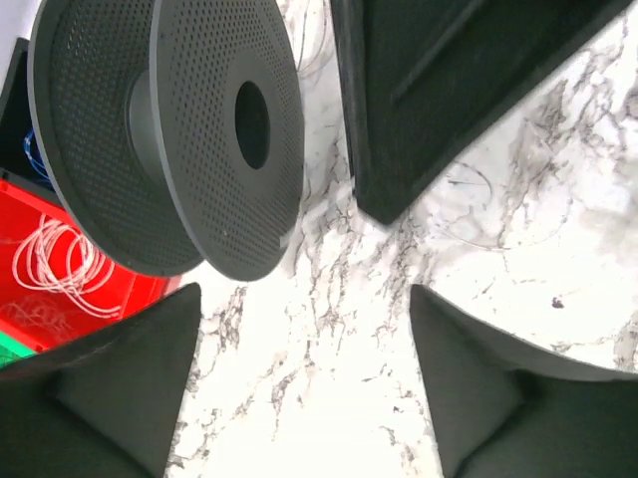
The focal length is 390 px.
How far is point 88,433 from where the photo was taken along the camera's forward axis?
3.03 inches

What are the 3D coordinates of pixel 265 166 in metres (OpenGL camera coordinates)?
(-0.037, 0.050, -0.254)

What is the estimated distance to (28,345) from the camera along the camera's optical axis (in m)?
0.32

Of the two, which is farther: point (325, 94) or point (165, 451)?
point (325, 94)

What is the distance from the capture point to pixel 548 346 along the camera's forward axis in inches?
11.75

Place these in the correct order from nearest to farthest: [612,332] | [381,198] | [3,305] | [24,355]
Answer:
[381,198] < [612,332] < [24,355] < [3,305]

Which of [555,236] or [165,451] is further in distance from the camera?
[555,236]

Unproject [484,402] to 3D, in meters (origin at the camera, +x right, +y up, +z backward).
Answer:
(0.034, -0.033, -0.081)

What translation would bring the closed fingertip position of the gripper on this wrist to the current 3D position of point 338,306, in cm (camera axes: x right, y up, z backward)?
(2.1, -3.5, -19.1)

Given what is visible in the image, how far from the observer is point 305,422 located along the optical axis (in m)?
0.35

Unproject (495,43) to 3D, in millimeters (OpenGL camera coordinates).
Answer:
(41, 48, -92)

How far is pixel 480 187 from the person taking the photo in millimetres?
311

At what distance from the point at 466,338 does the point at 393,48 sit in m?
0.07

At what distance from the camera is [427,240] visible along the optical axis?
12.65 inches

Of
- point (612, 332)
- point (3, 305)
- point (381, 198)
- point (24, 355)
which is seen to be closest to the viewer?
point (381, 198)

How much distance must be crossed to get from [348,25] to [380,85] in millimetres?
16

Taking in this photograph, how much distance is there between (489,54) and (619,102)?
27.0cm

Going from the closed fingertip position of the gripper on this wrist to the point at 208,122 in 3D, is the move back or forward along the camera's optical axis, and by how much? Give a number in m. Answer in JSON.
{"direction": "forward", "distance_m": 0.047}

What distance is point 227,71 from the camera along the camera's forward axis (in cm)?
20.7

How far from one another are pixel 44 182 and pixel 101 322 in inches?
5.60

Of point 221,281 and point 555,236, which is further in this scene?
point 221,281

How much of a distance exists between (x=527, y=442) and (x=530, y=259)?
27.0 cm

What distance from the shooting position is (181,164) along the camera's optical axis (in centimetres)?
18.0

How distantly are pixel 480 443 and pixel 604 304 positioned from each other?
0.890 feet

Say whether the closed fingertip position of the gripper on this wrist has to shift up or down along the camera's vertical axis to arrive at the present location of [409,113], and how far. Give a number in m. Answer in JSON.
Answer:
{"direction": "up", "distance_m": 0.052}

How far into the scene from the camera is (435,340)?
0.12 metres

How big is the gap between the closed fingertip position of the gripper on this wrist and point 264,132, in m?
0.14
